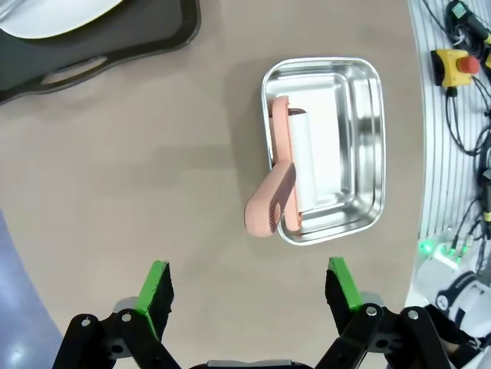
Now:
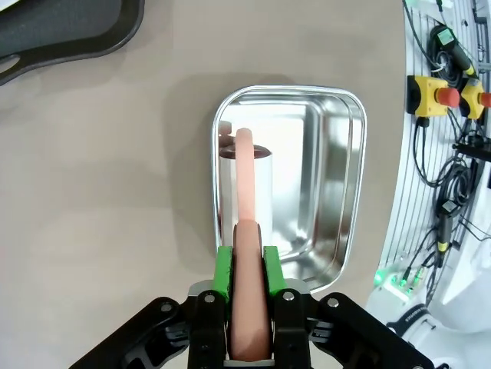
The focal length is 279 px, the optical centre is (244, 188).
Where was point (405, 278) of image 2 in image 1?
[453, 247]
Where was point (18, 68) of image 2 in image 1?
[105, 64]
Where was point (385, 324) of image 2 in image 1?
[437, 292]
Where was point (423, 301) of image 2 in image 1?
[473, 269]
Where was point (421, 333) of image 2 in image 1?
[471, 298]
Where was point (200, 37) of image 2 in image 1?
[245, 33]
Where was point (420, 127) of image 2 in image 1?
[450, 98]
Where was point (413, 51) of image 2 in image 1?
[433, 28]
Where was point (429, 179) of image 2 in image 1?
[466, 148]
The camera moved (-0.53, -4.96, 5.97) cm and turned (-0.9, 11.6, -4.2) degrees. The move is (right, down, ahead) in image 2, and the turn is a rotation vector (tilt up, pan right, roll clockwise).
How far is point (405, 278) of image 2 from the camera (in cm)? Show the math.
Match in image 1: (453, 247)
Lens distortion: too large to triangulate
Estimated depth ~ 58.2 cm
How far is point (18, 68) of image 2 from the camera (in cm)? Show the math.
Match in image 1: (105, 64)
Lens distortion: too large to triangulate
Estimated depth ~ 13.7 cm
